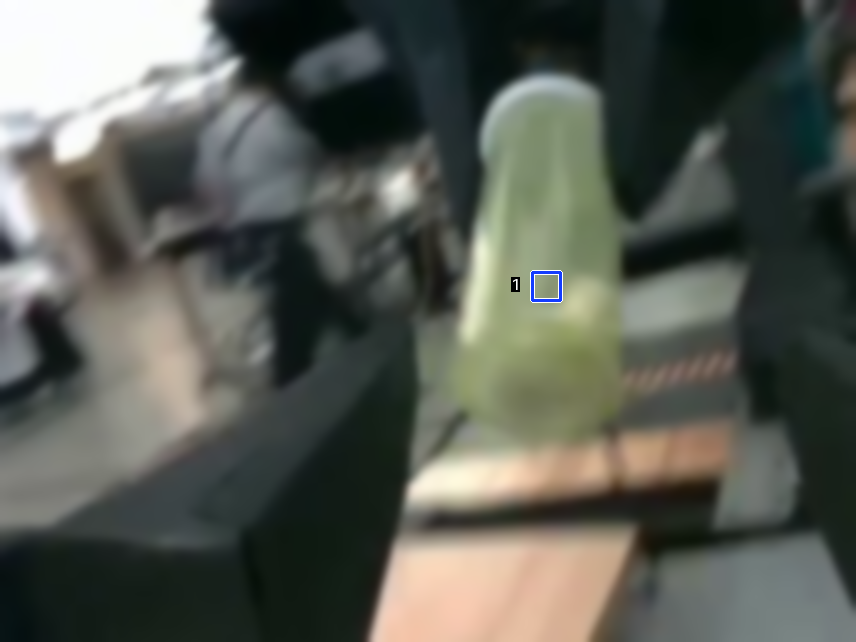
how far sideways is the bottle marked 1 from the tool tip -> left 0.007 m
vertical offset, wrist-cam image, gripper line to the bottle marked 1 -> up 0.007 m
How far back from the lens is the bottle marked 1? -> approx. 0.116 m
